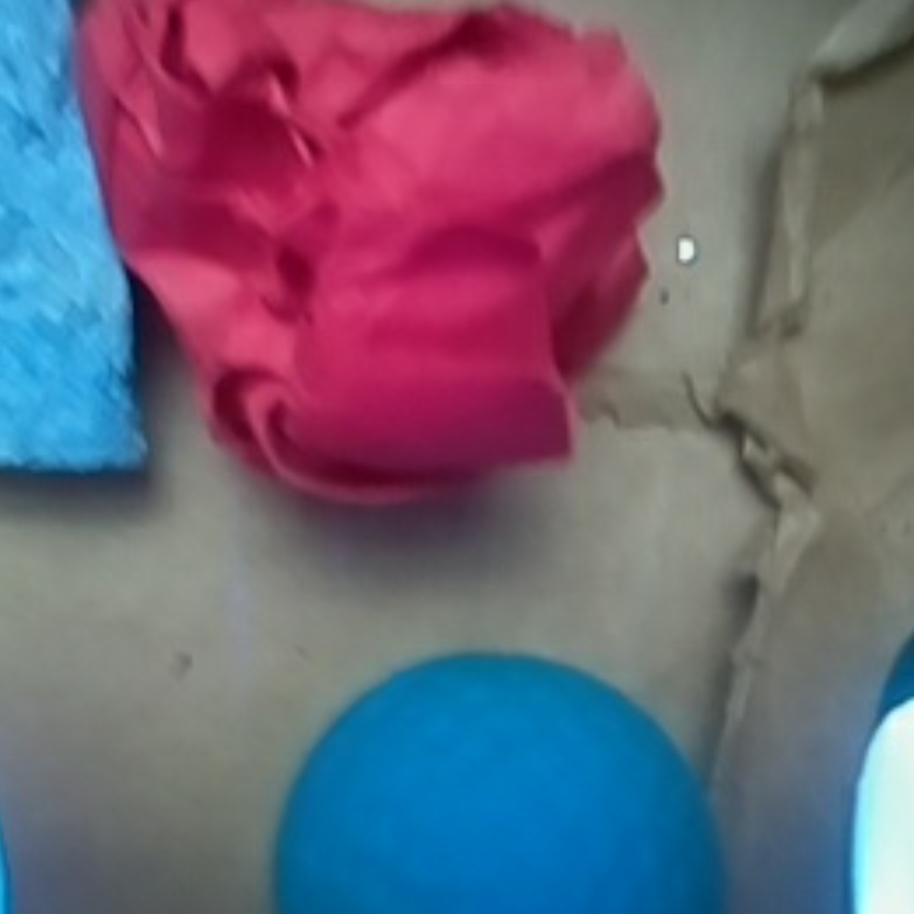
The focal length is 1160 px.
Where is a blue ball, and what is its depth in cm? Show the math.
Location: (502, 866)
Edges: (278, 894), (719, 894)
Size in pixels = 719 - 278 = 441 px
Physical size ≈ 3.7 cm
Distance from the camera = focal length × physical size / size in pixels = 1160 × 3.7 / 441 = 9.7 cm
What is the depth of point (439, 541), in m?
0.129
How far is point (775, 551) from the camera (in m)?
0.121
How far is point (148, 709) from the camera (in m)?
0.125
